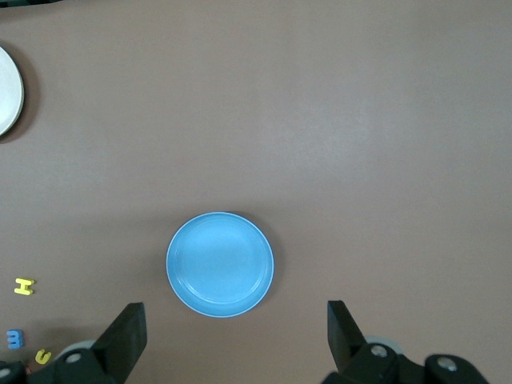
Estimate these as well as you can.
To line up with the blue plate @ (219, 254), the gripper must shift left.
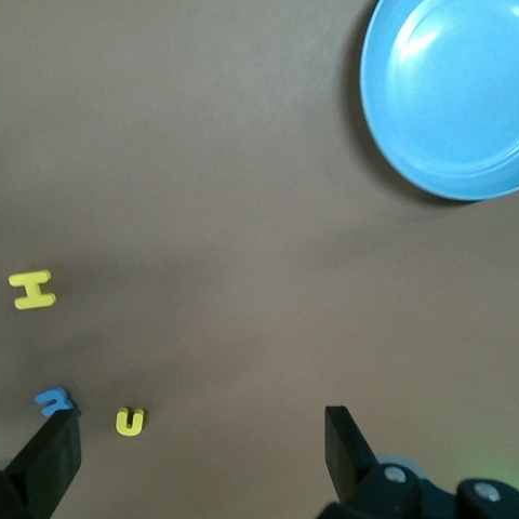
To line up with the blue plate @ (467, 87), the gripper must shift right.
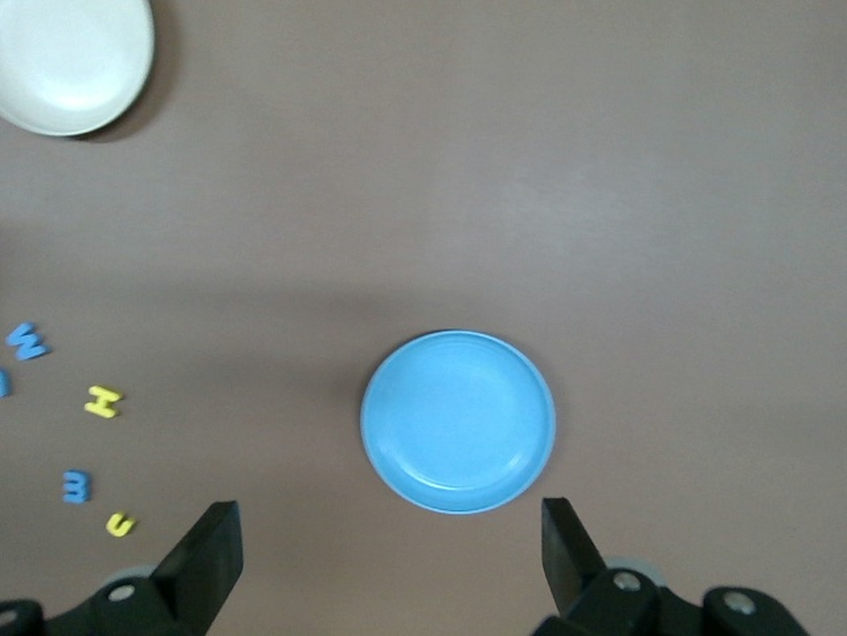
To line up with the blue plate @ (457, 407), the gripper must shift right.
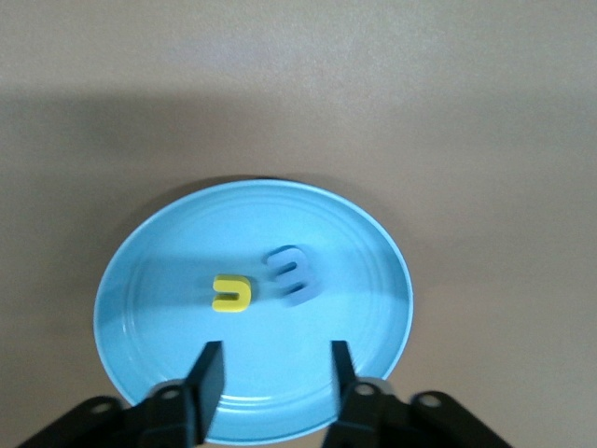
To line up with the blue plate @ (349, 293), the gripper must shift right.
